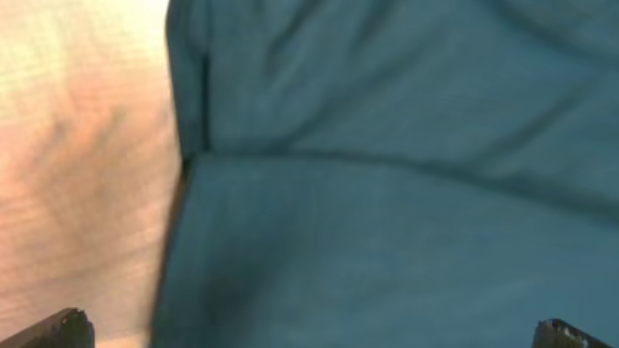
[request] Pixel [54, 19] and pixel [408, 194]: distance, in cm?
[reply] 21.1 centimeters
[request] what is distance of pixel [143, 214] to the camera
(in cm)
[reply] 25.5 centimeters
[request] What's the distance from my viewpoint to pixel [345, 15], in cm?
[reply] 26.2 centimeters
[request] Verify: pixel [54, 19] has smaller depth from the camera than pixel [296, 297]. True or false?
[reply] True
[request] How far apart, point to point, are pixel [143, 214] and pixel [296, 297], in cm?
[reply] 9.8 centimeters
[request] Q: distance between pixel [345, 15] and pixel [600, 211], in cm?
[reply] 20.8 centimeters
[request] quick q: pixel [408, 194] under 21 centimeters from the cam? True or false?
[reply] False
